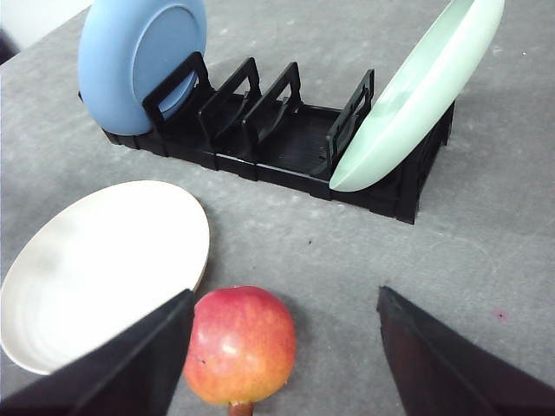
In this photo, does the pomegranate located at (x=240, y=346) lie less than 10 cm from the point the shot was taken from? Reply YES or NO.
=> NO
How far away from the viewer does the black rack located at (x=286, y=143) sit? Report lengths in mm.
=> 439 mm
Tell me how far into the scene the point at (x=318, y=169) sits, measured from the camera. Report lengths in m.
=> 0.379 m
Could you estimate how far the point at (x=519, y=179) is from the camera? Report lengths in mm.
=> 353 mm
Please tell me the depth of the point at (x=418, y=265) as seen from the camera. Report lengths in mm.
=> 321 mm
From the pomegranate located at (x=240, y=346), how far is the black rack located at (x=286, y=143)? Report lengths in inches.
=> 10.1 in
